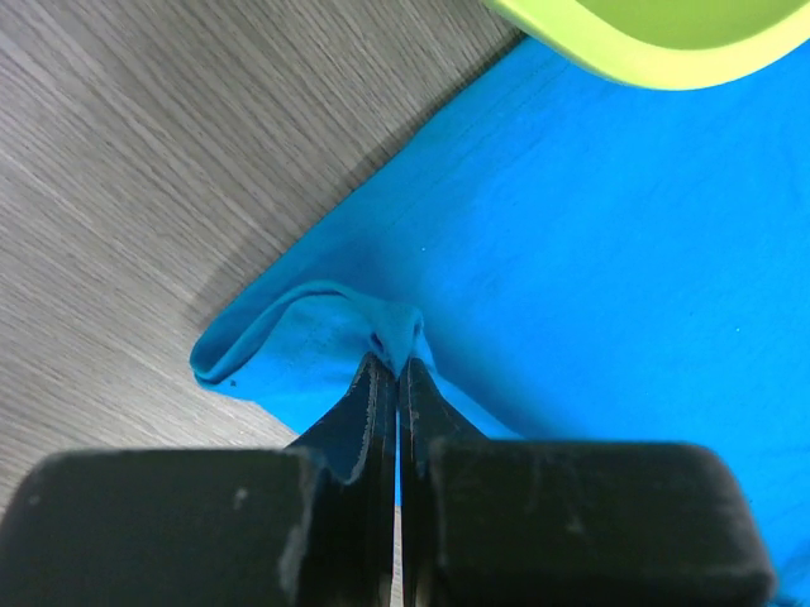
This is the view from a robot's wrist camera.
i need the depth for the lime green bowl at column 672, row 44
11.0 centimetres.
